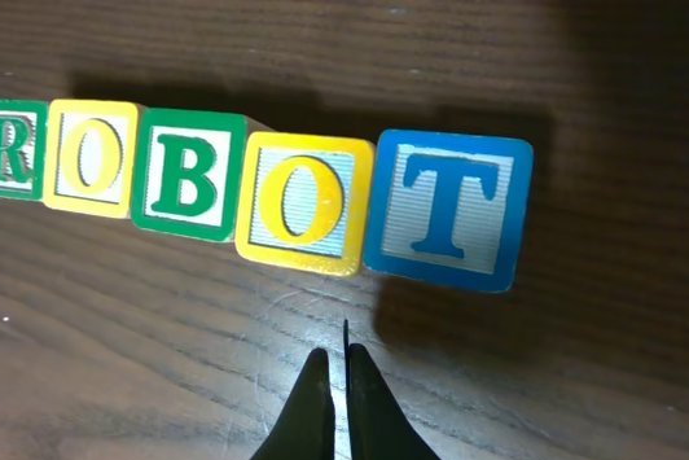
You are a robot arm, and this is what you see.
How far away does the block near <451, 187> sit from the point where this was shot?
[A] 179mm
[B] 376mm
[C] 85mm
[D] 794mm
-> [C] 85mm
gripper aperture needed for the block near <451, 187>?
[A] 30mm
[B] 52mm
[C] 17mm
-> [A] 30mm
